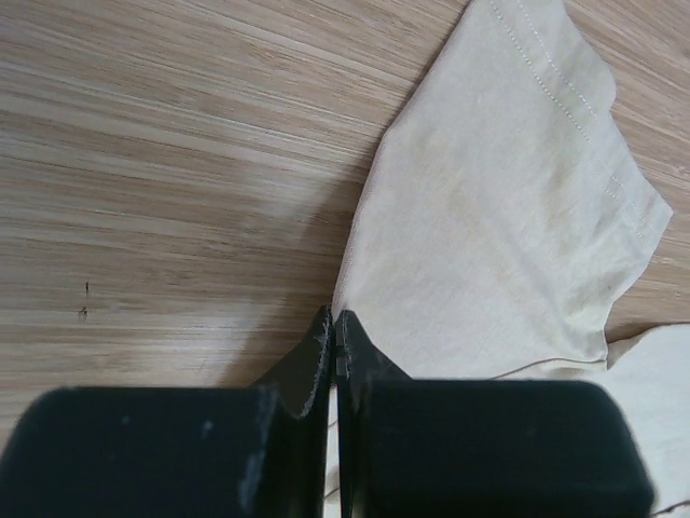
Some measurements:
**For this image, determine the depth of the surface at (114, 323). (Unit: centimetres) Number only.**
13.7

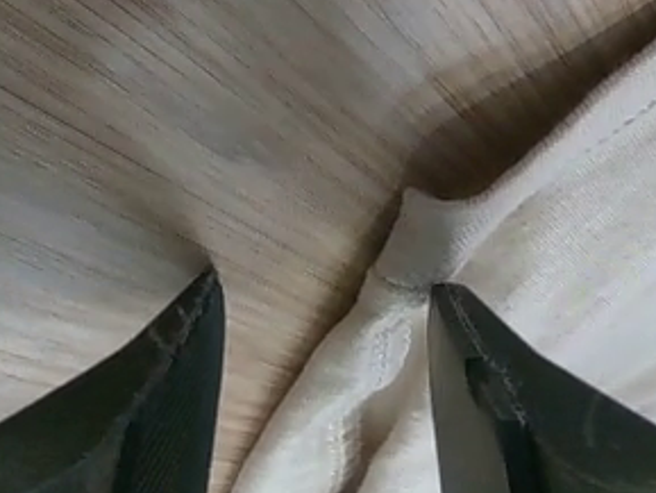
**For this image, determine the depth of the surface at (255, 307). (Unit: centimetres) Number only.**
16.3

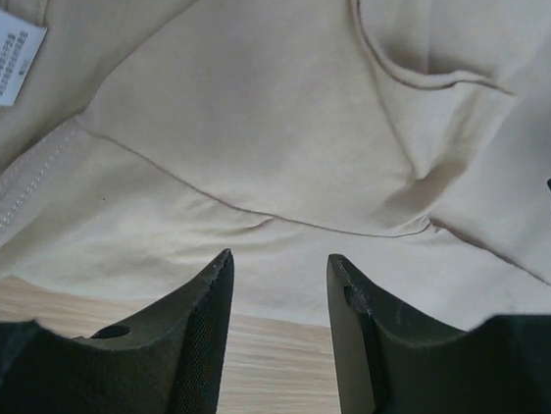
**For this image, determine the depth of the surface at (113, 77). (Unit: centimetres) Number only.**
14.4

